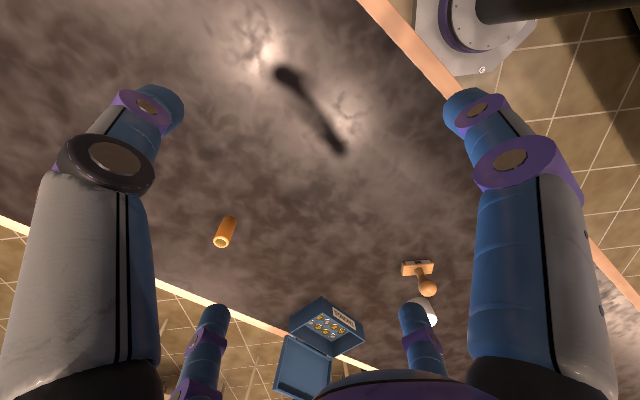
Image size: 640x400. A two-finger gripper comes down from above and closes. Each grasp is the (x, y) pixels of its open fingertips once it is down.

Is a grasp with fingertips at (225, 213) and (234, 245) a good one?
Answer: Yes

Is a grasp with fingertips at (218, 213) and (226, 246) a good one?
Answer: Yes

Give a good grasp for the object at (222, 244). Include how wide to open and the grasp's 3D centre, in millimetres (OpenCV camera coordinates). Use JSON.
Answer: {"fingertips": [[212, 225], [239, 235]], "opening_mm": 45, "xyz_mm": [-157, 51, 427]}

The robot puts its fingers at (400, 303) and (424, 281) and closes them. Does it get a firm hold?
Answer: No

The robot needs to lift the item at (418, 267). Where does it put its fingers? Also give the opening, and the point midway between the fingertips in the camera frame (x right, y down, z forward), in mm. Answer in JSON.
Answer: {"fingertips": [[412, 291], [436, 267]], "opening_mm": 72, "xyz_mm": [198, 153, 488]}

